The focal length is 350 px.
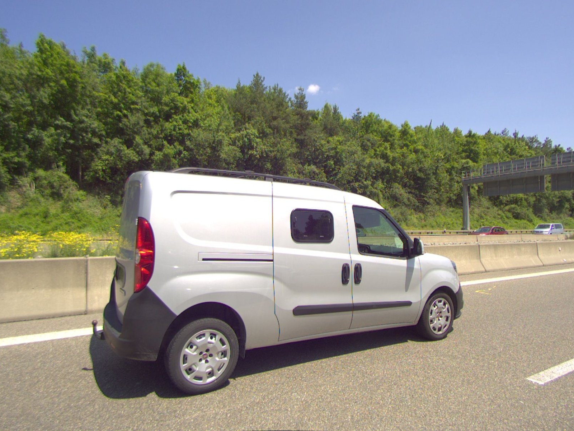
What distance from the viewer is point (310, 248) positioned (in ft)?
11.5

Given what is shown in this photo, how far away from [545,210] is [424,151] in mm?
29676

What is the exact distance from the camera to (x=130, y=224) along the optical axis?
9.00 feet

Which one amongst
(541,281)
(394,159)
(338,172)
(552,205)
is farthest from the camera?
(552,205)

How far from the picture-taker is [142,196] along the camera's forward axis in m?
2.80

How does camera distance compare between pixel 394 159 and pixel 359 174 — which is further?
pixel 394 159

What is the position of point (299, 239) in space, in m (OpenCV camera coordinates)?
(0.12, 0.22, 3.42)

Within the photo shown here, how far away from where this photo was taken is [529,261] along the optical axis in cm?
1218

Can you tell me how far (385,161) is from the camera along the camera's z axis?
47510 mm

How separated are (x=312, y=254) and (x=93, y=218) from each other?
77.5 inches

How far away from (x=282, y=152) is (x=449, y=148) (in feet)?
114

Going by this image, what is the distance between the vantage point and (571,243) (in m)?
14.5

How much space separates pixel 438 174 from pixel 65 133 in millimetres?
49548

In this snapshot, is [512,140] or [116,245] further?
[512,140]

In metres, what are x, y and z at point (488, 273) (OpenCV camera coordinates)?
(5.72, 1.58, 10.13)

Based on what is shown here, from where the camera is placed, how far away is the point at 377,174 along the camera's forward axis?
5068 centimetres

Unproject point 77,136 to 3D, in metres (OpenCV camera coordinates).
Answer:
(-18.70, -6.77, 31.36)

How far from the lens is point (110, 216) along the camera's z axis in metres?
2.68

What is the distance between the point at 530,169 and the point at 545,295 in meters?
40.8

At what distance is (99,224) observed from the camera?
262 centimetres

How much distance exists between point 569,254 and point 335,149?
33.4m

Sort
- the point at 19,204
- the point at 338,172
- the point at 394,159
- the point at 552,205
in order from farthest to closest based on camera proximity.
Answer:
1. the point at 552,205
2. the point at 394,159
3. the point at 338,172
4. the point at 19,204

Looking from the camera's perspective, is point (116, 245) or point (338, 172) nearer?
point (116, 245)
